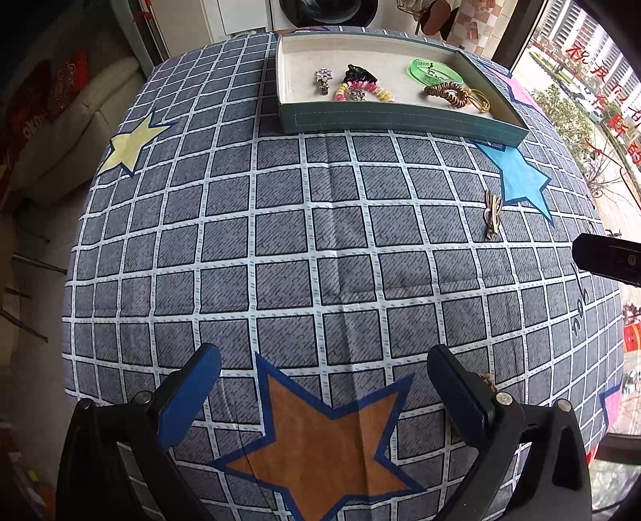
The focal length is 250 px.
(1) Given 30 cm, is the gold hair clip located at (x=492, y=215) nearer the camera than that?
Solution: Yes.
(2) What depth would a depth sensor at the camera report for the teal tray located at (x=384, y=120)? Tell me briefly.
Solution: 19 cm.
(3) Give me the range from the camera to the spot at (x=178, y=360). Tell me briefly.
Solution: Roughly 15 cm from the viewpoint.
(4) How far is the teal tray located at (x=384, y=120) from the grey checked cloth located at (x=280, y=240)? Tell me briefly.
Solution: Approximately 15 cm.
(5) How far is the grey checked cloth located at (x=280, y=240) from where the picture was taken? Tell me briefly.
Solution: Depth: 17 cm.
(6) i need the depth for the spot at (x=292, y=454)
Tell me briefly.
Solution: 13 cm.
